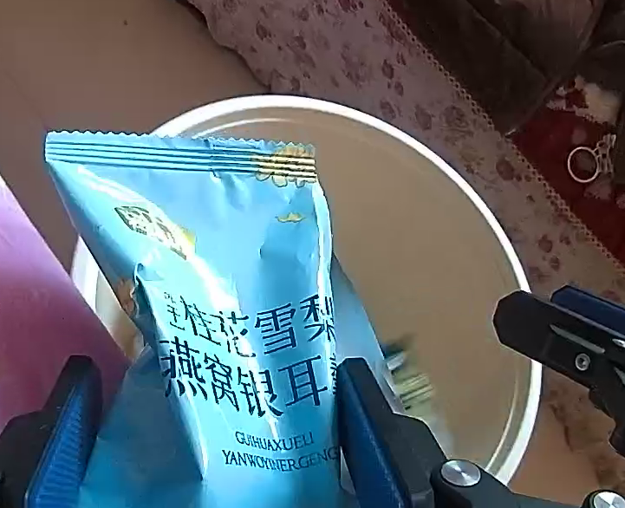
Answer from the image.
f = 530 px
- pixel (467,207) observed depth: 13.3 in.
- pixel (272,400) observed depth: 4.2 in.
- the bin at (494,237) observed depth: 13.0 in.
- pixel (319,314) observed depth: 4.8 in.
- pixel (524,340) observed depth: 6.5 in.
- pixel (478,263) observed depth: 13.5 in.
